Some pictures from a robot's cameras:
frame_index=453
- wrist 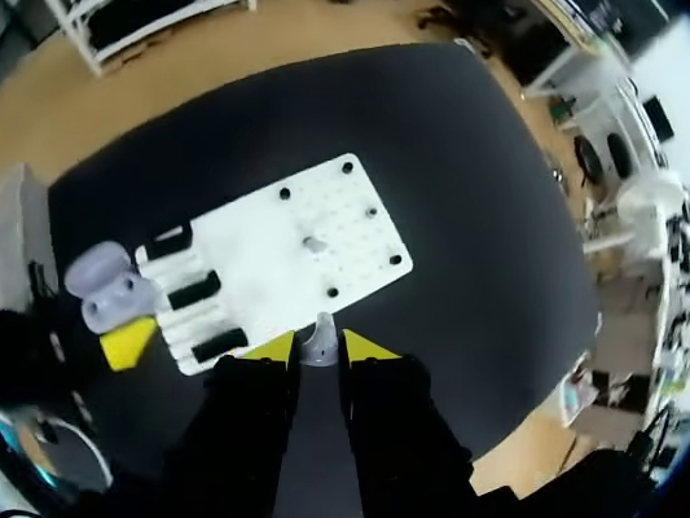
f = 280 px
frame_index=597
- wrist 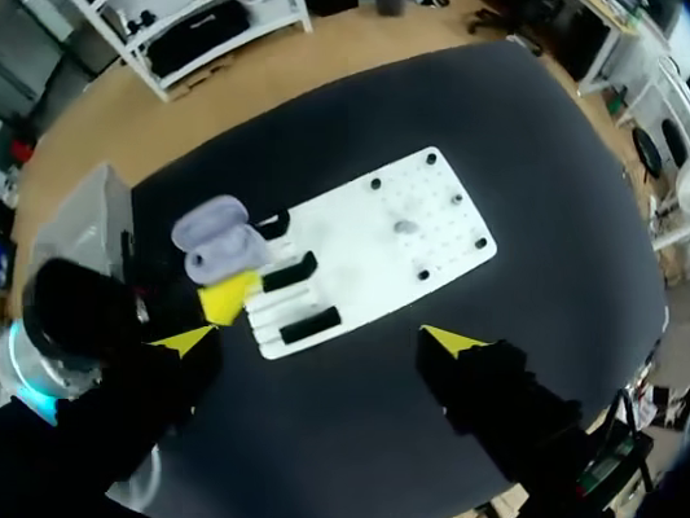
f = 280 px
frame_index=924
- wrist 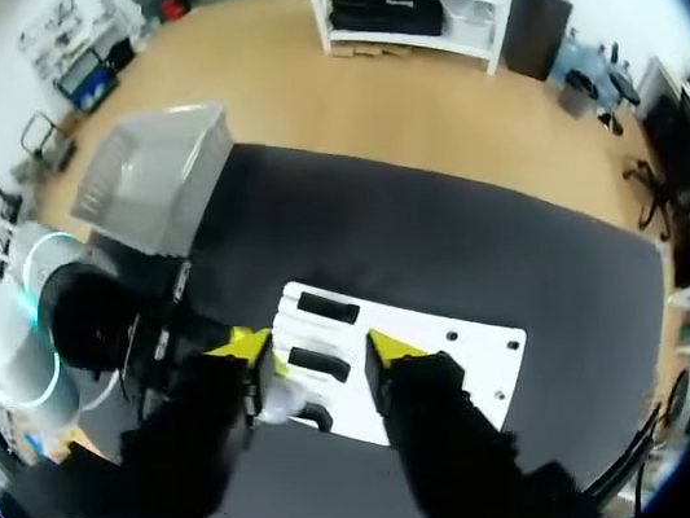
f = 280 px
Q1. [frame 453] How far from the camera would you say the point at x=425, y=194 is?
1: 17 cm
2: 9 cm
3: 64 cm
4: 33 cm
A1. 4

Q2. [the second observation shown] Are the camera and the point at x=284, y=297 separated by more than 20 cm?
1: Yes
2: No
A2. 1

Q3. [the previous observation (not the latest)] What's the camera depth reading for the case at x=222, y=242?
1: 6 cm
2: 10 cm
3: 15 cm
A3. 3

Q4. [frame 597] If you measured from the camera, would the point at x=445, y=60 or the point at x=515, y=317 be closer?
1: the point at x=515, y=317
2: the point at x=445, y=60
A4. 1

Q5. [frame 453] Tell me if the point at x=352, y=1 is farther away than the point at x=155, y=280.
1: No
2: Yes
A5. 2

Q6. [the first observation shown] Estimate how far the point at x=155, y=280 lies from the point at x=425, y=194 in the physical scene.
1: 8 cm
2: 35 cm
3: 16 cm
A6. 2

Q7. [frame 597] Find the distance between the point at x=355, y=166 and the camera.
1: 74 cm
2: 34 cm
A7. 2

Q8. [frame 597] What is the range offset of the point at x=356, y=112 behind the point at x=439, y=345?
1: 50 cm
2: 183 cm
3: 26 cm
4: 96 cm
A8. 3

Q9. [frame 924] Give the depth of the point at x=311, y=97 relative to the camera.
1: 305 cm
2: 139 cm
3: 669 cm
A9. 2

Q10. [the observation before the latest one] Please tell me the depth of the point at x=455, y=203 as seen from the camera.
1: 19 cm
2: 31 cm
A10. 2

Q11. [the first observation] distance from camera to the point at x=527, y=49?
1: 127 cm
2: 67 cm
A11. 1

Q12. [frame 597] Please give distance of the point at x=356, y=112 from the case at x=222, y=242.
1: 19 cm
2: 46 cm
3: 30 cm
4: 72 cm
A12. 3

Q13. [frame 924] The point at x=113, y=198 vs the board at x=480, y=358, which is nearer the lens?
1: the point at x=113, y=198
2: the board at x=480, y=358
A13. 2

